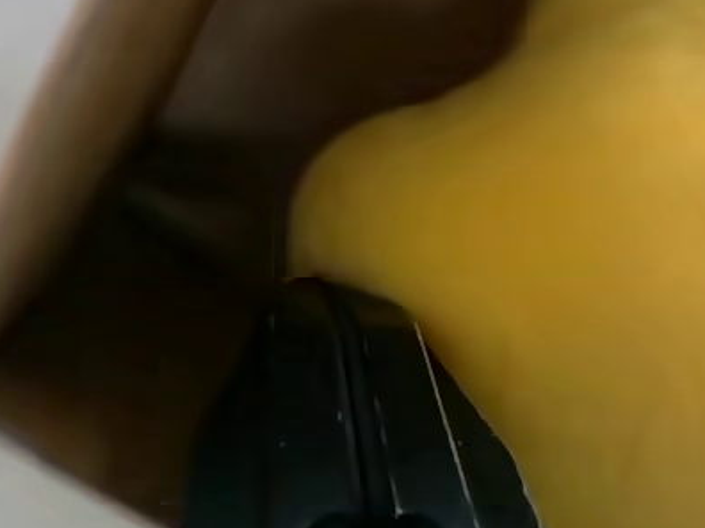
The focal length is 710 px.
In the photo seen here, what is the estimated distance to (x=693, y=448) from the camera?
0.078 m

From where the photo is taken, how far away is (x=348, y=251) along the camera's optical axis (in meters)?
0.086

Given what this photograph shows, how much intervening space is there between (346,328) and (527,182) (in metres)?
0.026

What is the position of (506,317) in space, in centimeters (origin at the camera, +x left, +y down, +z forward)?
(-1.7, 0.6, 8.0)

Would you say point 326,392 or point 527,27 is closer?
point 326,392

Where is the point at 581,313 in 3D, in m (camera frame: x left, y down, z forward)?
(-0.024, 0.005, 0.079)

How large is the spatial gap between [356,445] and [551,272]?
0.101 feet

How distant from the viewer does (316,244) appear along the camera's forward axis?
0.090 m

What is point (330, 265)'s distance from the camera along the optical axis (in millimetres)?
88

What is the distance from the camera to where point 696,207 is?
0.081 meters

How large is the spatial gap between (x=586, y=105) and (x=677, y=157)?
11 millimetres

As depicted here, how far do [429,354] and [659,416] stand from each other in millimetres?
27

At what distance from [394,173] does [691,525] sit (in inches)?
1.96

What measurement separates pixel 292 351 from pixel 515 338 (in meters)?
0.026

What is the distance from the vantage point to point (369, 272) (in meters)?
0.084

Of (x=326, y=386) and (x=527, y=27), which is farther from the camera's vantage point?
(x=527, y=27)

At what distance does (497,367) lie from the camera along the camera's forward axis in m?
0.080

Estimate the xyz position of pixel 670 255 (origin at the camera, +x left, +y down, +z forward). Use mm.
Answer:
(-34, -1, 80)

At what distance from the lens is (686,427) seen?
0.078 m

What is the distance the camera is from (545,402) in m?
0.080
